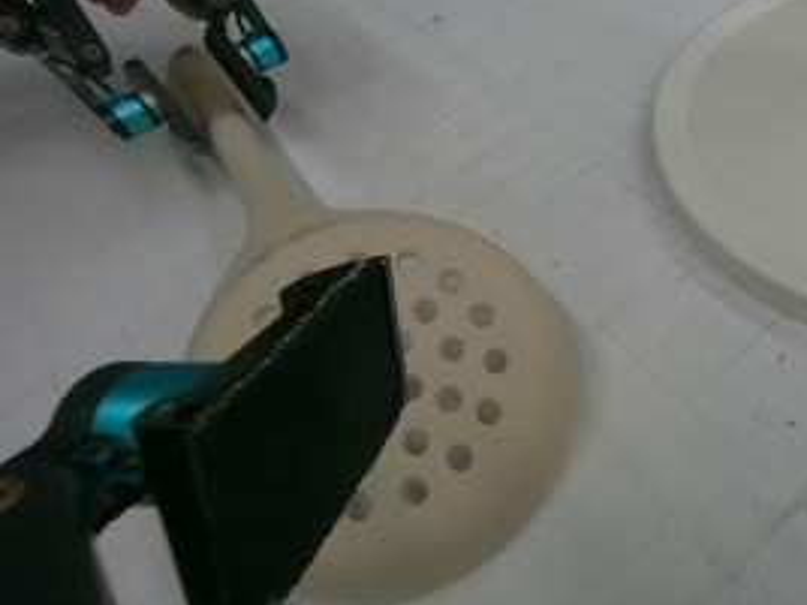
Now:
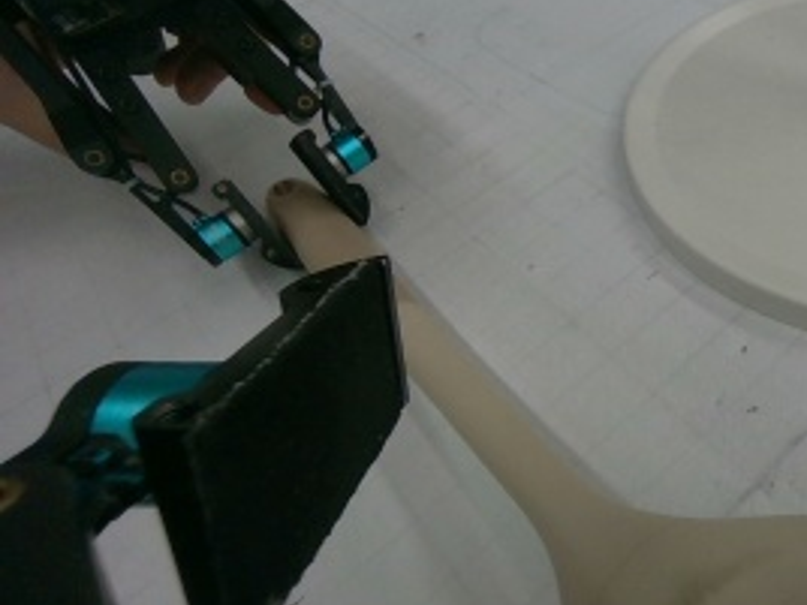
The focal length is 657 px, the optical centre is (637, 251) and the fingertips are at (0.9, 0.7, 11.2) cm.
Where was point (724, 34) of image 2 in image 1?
[758, 21]
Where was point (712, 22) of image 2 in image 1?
[745, 8]
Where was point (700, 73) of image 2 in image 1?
[732, 63]
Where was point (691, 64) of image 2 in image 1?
[723, 52]
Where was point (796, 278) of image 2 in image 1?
out of view
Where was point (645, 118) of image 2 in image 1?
[675, 109]
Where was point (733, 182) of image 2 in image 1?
[768, 179]
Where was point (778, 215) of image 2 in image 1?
out of view
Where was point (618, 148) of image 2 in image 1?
[646, 140]
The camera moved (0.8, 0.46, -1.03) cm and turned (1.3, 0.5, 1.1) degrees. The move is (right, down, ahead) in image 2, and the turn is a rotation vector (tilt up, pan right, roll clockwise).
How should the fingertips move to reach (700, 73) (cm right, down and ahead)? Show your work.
In image 1: (732, 63)
Lens distortion: small
Corrected for the turn = (732, 63) rotated by (-1.3, -0.5, -1.1) degrees = (722, 78)
Parallax in x = 722 - 700 = 22 px
Pixels from centre = 722 - 637 = 85 px
Depth = (focal length * move right - pixels from centre * move ahead) / parallax = (657 * 0.8 - 85 * (-1.03)) / 22 = (525.6 - (-87.55)) / 22 = 613.15 / 22 = 27.9 cm
Right of the camera = (x - centre x) * depth / focal length = (700 - 637) * 27.9 / 657 = 2.7 cm
Down from the camera = (y - centre y) * depth / focal length = (73 - 251) * 27.9 / 657 = -7.6 cm
From the fingertips = (right, down, depth) - fingertips = (2.7, -7.6, 27.9) - (0.9, 0.7, 11.2) = (1.8, -8.3, 16.7) cm
If I closed now, would that point be between the fingertips? no
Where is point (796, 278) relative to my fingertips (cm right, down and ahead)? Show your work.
In image 1: out of view, so can't triangulate
Depth by eye: about 20.2 cm
Right of the camera = (x - centre x) * depth / focal length = (796 - 637) * 20.2 / 657 = 4.9 cm
Down from the camera = (y - centre y) * depth / focal length = (278 - 251) * 20.2 / 657 = 0.8 cm
From the fingertips = (right, down, depth) - fingertips = (4.9, 0.8, 20.2) - (0.9, 0.7, 11.2) = (4.0, 0.1, 9.0) cm
If I closed now, would that point be between the fingertips? no
